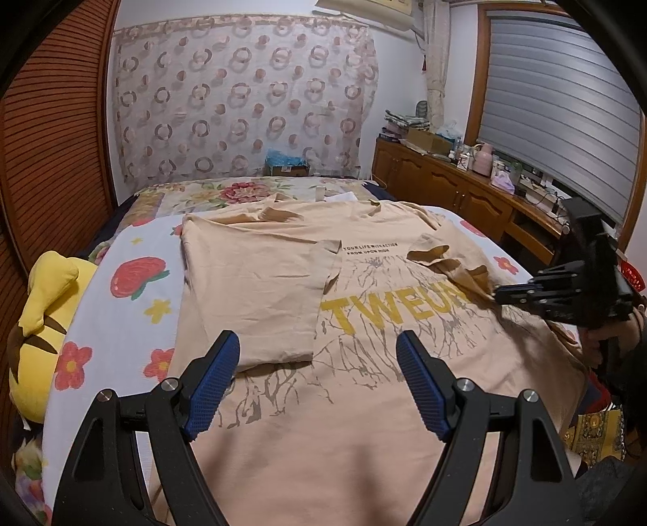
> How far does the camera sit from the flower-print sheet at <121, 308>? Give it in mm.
The flower-print sheet at <121, 308> sits about 193 mm away.
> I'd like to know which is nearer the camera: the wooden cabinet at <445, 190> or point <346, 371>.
I'd say point <346, 371>.
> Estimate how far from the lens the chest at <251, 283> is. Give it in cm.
Roughly 24.6 cm from the viewpoint.
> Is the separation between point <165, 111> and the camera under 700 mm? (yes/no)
no
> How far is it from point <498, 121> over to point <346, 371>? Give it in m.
Roughly 2.104 m in a straight line.
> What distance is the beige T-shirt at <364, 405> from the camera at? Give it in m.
I'd estimate 0.154 m.
